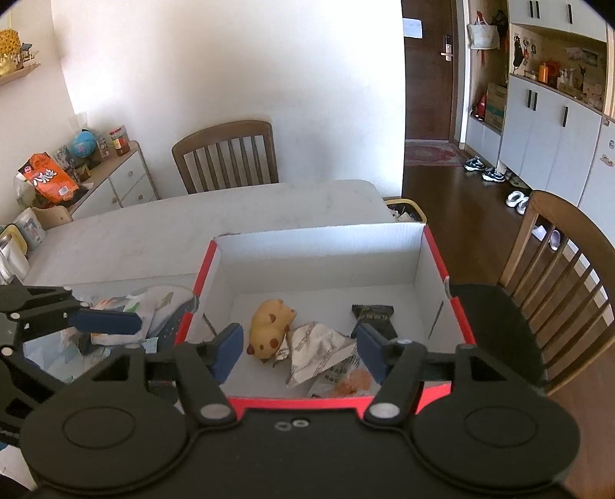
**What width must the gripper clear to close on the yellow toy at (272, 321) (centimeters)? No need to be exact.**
It measures about 4 cm.

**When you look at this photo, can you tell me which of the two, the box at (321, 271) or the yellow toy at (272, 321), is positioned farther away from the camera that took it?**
The farther one is the box.

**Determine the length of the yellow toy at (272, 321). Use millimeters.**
About 73 mm.

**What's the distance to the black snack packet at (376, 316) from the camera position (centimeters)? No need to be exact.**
33 cm from the camera.

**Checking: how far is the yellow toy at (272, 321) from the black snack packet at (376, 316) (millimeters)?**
Straight line: 125 mm.

